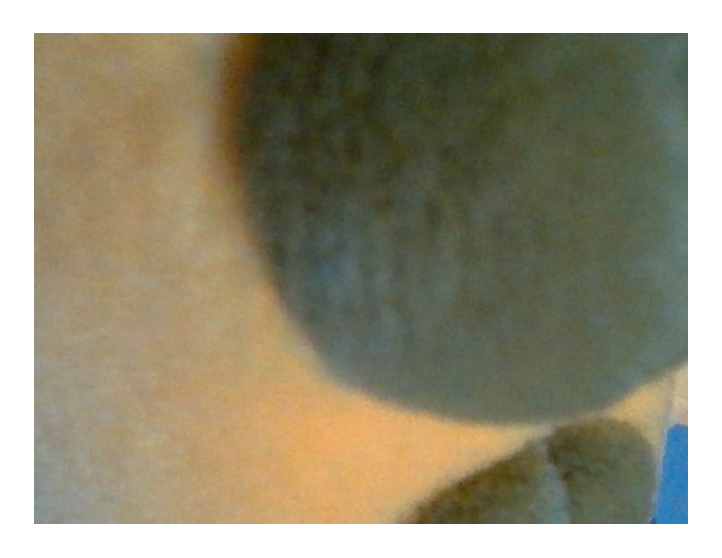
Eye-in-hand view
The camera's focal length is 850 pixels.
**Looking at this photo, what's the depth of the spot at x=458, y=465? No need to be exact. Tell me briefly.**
Roughly 6 centimeters from the viewpoint.

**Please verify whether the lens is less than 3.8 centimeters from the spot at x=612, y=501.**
no

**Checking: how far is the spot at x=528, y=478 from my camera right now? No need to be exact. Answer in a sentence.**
Its depth is about 6 centimeters.

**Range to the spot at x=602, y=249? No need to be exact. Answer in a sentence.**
The camera is 4 centimeters from the spot at x=602, y=249.

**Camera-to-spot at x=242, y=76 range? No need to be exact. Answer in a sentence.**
Its depth is about 5 centimeters.

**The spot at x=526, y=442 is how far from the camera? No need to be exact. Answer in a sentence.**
It's 6 centimeters away.

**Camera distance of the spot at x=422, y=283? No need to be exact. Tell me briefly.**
About 5 centimeters from the camera.

